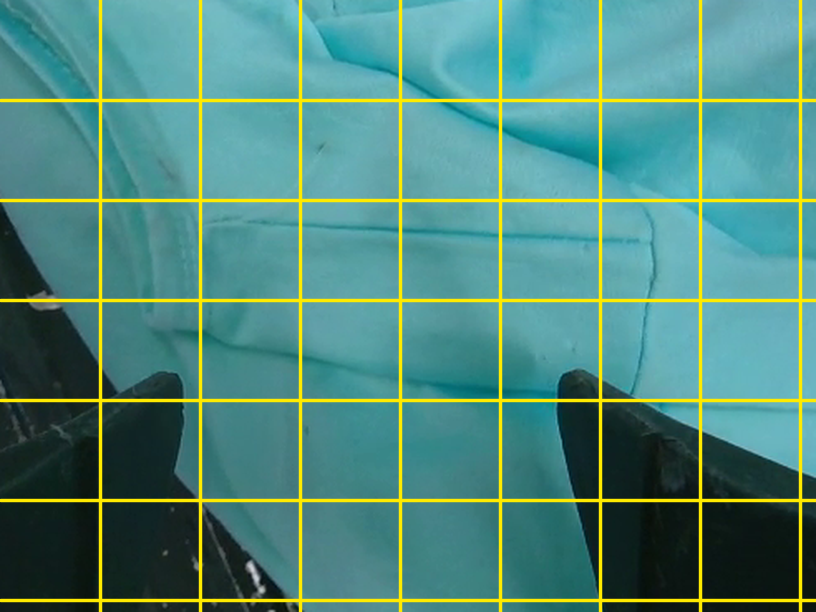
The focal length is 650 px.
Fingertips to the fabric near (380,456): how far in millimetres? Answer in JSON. {"value_mm": 37}
